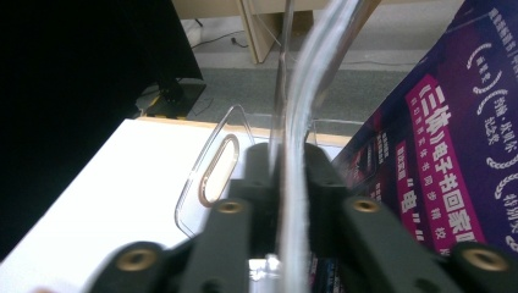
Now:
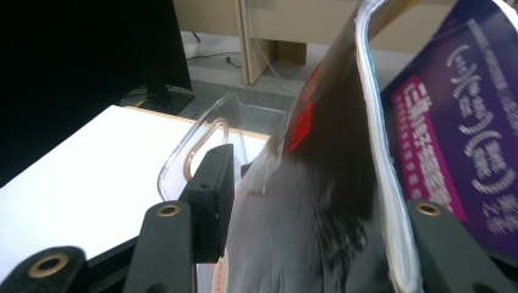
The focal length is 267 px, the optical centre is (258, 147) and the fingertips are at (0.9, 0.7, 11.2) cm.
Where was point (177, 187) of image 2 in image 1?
[196, 213]
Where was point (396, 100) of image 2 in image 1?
[411, 103]
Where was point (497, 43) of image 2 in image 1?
out of view
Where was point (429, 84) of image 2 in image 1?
[447, 90]
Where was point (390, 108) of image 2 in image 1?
[406, 111]
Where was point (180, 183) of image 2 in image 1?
[198, 209]
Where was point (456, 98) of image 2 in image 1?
[479, 115]
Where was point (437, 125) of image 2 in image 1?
[460, 148]
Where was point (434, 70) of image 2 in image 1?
[452, 71]
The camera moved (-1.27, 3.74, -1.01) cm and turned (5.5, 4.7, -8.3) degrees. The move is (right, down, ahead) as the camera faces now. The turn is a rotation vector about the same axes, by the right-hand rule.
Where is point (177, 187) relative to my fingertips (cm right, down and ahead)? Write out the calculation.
Match in image 1: (196, 213)
Lens distortion: small
Without the rotation = (196, 213) rotated by (-5.5, -4.7, 8.3) degrees = (159, 231)
Parallax in y = 231 − 187 = 44 px
Pixels from centre = 231 − 147 = 84 px
Depth = (focal length × move down − pixels from centre × move ahead) / parallax = (267 × 3.74 − 84 × (-1.01)) / 44 = (998.58 − (-84.84)) / 44 = 1083.42 / 44 = 24.6 cm
Right of the camera = (x − centre x) × depth / focal length = (177 − 258) × 24.6 / 267 = -7.5 cm
Down from the camera = (y − centre y) × depth / focal length = (187 − 147) × 24.6 / 267 = 3.7 cm
Offset = (right, down, depth) − fingertips = (-7.5, 3.7, 24.6) − (0.9, 0.7, 11.2) = (-8.4, 3.0, 13.4) cm
If I closed now, would that point be between the fingertips? no
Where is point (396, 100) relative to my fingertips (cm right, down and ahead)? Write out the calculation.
Match in image 1: (411, 103)
Lens distortion: small
Without the rotation = (411, 103) rotated by (-5.5, -4.7, 8.3) degrees = (385, 150)
Parallax in y = 150 − 100 = 50 px
Pixels from centre = 150 − 147 = 3 px
Depth = (focal length × move down − pixels from centre × move ahead) / parallax = (267 × 3.74 − 3 × (-1.01)) / 50 = (998.58 − (-3.03)) / 50 = 1001.61 / 50 = 20.0 cm
Right of the camera = (x − centre x) × depth / focal length = (396 − 258) × 20.0 / 267 = 10.3 cm
Down from the camera = (y − centre y) × depth / focal length = (100 − 147) × 20.0 / 267 = -3.5 cm
Offset = (right, down, depth) − fingertips = (10.3, -3.5, 20.0) − (0.9, 0.7, 11.2) = (9.4, -4.2, 8.8) cm
If I closed now, would that point be between the fingertips? no
